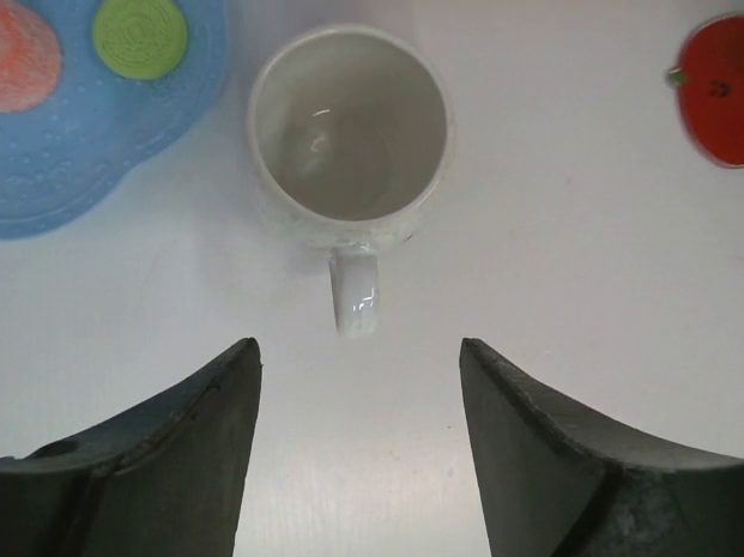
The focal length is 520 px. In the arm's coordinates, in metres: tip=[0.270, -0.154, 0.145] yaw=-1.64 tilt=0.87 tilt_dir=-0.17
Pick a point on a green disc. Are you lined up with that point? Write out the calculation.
Green disc: pixel (139, 30)
Where the gripper would land if it went straight down: (343, 329)
Gap right in the image ≈ -0.096 m
Gap up in the image ≈ 0.146 m
Image right, in the arm's axes = (cos(yaw), sin(yaw)) = (cos(-1.64), sin(-1.64)) = (-0.069, -0.998)
Image up, in the arm's axes = (-sin(yaw), cos(yaw)) = (0.998, -0.069)
Move = gap right * image right + gap up * image up = -0.096 * (-0.069, -0.998) + 0.146 * (0.998, -0.069) = (0.152, 0.086) m
New position = tip + move = (0.270, -0.154) + (0.152, 0.086) = (0.422, -0.068) m
Distance to move = sqrt(0.152^2 + 0.086^2) = 0.175 m
Lined up (within 0.02 m)? 0.175 >= 0.02, so no
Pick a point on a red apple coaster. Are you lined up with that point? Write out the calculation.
Red apple coaster: pixel (738, 119)
Where the gripper would land if it went straight down: (343, 329)
Gap right in the image ≈ 0.241 m
Gap up in the image ≈ 0.115 m
Image right, in the arm's axes = (cos(yaw), sin(yaw)) = (cos(-1.64), sin(-1.64)) = (-0.069, -0.998)
Image up, in the arm's axes = (-sin(yaw), cos(yaw)) = (0.998, -0.069)
Move = gap right * image right + gap up * image up = 0.241 * (-0.069, -0.998) + 0.115 * (0.998, -0.069) = (0.098, -0.248) m
New position = tip + move = (0.270, -0.154) + (0.098, -0.248) = (0.368, -0.402) m
Distance to move = sqrt(0.098^2 + (-0.248)^2) = 0.267 m
Lined up (within 0.02 m)? 0.267 >= 0.02, so no
